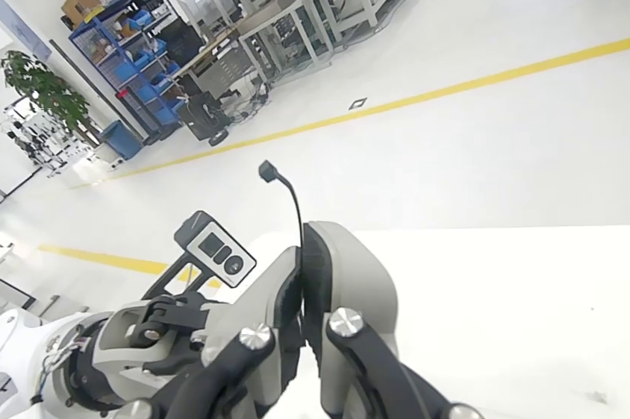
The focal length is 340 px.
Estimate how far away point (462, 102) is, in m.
1.886
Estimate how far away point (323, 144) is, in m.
2.375
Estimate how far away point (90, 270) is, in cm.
295.9
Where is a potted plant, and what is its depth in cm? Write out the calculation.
Position in the image: (27, 72)
Opposite edges: (42, 110), (64, 80)
Size in the image = √((64 − 42)² + (110 − 80)²) = 37 px
True size ≈ 52.7 cm
Distance from the camera = focal length × true size ÷ size in the image = 340 × 52.7 ÷ 37 = 484.3 cm
